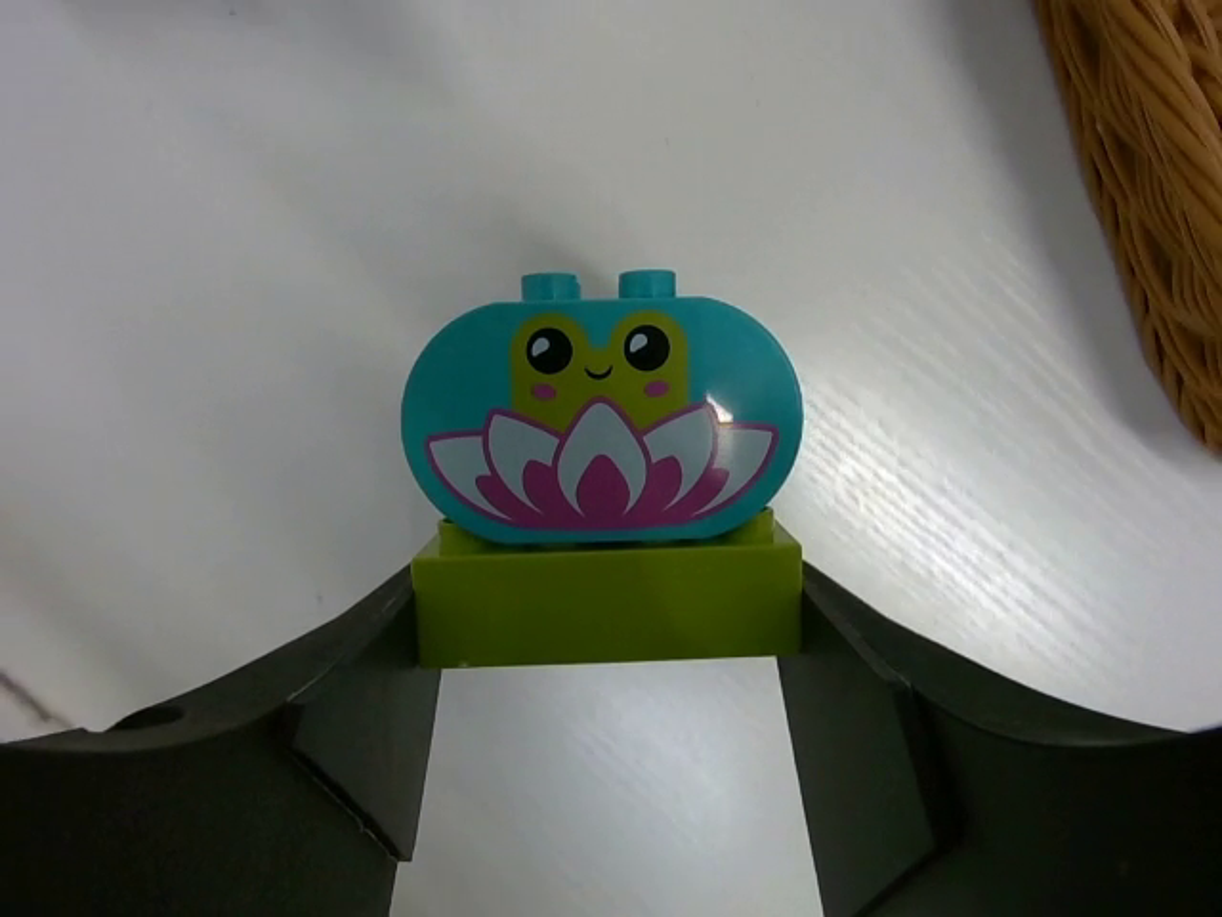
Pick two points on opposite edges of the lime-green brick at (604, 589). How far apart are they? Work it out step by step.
True size: about 6.3 cm
Edge pixels: (417, 596), (801, 582)
Size in the image = sqrt((801 - 417)^2 + (596 - 582)^2) = 384 px
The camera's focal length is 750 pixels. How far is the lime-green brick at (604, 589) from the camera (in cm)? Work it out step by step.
Distance = focal length * true size / size in the image = 750 * 6.3 / 384 = 12.3 cm
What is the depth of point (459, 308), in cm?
23.8
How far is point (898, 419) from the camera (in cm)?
22.7
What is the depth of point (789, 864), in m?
0.243
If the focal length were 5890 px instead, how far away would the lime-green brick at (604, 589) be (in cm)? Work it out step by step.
Distance = focal length * true size / size in the image = 5890 * 6.3 / 384 = 96.6 cm
